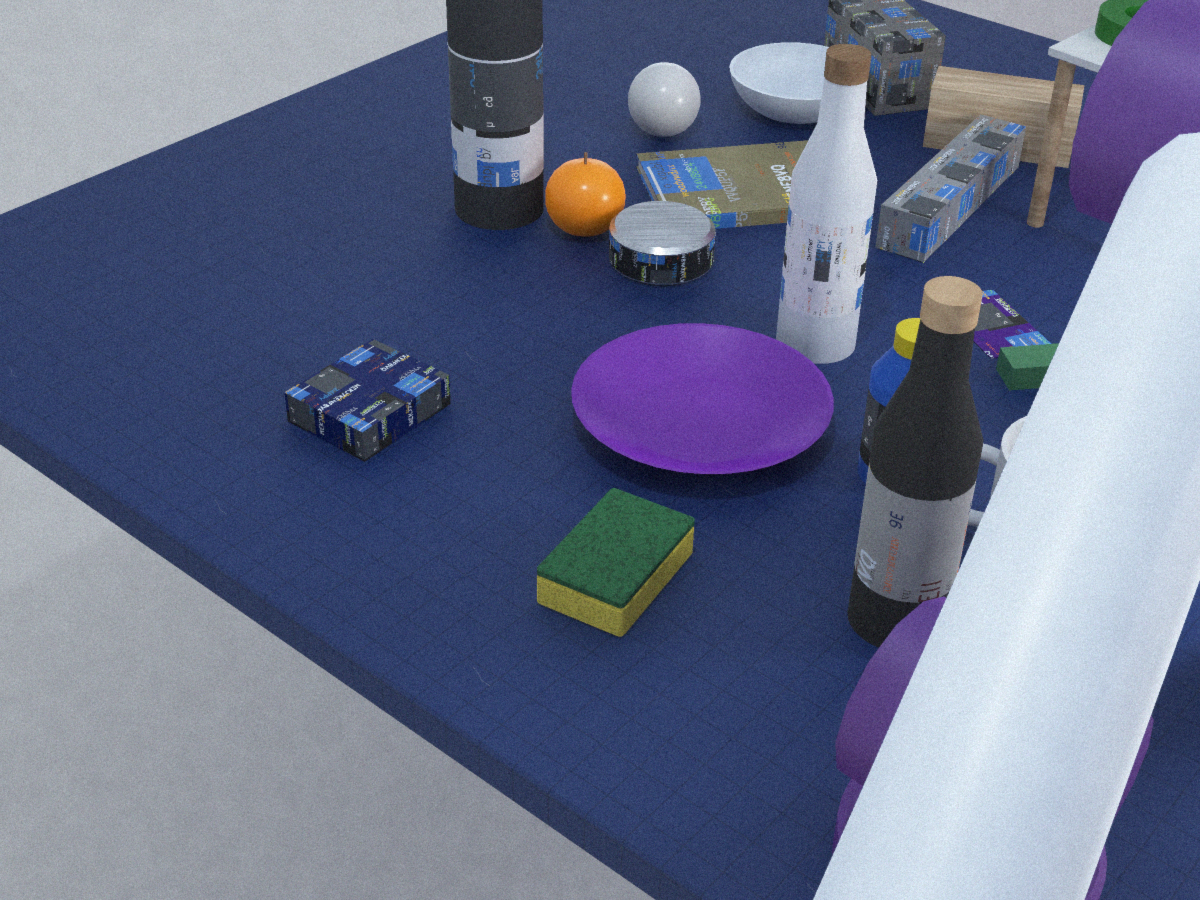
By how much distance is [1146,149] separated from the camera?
0.66 metres

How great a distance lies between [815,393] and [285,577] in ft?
1.28

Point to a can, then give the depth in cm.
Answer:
(661, 243), 126.9 cm

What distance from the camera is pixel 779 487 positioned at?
108.0 cm

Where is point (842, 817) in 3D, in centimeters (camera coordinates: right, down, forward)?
(12.2, 18.5, 81.3)

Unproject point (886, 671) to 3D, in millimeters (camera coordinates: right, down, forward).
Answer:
(133, 103, 749)

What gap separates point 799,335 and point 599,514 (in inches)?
10.47

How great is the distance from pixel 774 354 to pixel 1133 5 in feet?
1.44

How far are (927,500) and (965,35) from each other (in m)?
0.96

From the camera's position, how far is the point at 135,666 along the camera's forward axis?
6.780 feet

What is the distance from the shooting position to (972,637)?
53.7 cm

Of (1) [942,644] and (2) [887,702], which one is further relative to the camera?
(2) [887,702]

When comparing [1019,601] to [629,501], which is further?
[629,501]

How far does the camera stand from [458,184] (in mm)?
1348

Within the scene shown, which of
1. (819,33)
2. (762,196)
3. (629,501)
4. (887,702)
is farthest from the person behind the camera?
(819,33)

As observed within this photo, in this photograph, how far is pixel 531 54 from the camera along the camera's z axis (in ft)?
4.18

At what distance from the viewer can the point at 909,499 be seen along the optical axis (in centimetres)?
88.9

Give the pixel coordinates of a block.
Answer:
[998, 102]

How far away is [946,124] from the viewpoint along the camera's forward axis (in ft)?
4.82
